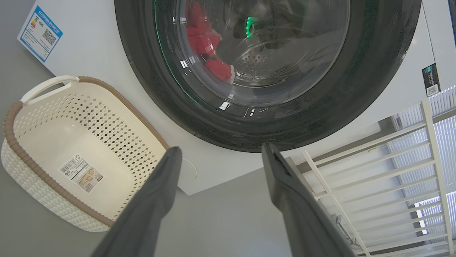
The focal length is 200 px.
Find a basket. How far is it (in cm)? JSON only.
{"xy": [84, 147], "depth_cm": 43.7}
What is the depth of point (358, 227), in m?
1.616
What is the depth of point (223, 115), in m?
0.391
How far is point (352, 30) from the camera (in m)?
0.303
